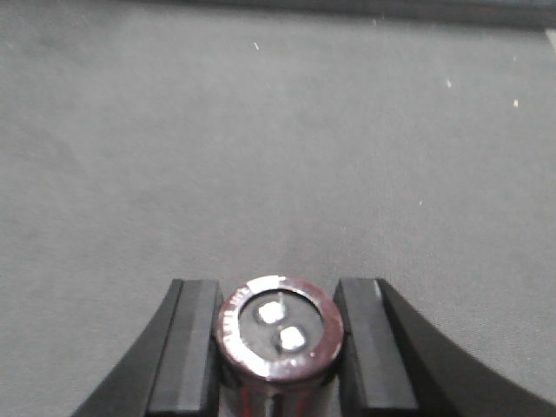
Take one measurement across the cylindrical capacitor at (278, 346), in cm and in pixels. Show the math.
Real span ≈ 2.5 cm
Opposite edges: (219, 346), (340, 346)
Span in the image = 340 - 219 = 121 px
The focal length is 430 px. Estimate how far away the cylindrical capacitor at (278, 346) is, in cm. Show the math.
Depth = focal length · real span / span in the image = 430 · 2.5 / 121 = 8.9 cm
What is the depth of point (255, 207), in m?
0.50
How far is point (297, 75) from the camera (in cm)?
67.4
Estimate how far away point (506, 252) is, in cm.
47.3
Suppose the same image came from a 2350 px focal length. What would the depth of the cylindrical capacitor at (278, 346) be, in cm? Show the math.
Depth = focal length · real span / span in the image = 2350 · 2.5 / 121 = 48.6 cm
